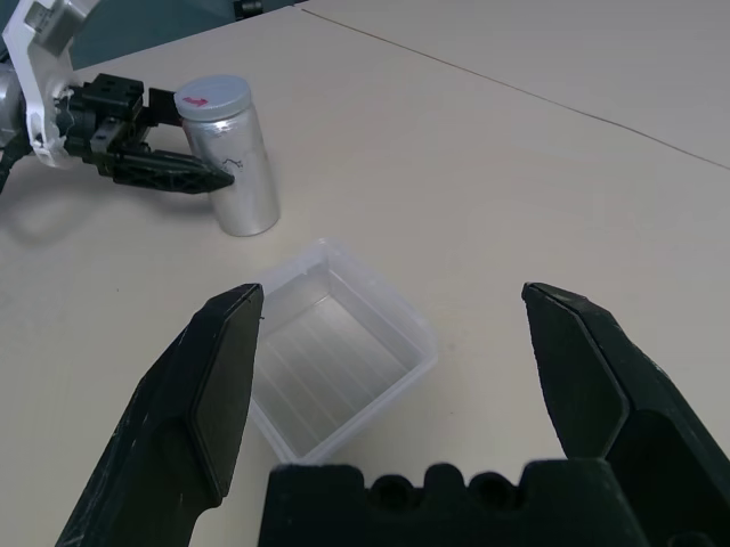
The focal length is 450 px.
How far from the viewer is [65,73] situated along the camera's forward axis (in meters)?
0.316

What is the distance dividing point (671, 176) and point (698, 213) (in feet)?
0.176

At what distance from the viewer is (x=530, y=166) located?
0.427 metres

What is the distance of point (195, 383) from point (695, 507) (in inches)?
3.28

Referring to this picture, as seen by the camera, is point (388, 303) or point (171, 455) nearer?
point (171, 455)

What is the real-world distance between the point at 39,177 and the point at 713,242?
2.053 ft

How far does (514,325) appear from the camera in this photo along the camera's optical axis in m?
0.301

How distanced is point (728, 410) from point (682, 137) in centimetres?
30.9

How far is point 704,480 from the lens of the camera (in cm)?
6.5

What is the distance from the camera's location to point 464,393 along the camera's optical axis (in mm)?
268

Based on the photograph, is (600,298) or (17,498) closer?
(17,498)

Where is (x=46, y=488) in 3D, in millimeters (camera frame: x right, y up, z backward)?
(-168, -117, -241)

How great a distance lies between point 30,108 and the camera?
299 millimetres

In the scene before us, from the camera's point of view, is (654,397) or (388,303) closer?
(654,397)

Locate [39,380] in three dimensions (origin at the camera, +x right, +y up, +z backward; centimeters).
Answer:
(-20.7, -7.0, -29.1)

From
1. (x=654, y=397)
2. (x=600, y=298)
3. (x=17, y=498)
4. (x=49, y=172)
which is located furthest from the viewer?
(x=49, y=172)

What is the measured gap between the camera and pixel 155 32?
1.213 m

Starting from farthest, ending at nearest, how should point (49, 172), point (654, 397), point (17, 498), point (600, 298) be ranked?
point (49, 172) → point (600, 298) → point (17, 498) → point (654, 397)

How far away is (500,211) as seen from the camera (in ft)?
1.258

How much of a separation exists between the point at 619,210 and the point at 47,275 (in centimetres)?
47.4

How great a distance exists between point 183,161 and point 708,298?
380 mm

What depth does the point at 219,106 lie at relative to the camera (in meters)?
0.312

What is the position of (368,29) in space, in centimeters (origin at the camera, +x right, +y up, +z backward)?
(1.9, 40.0, -73.5)
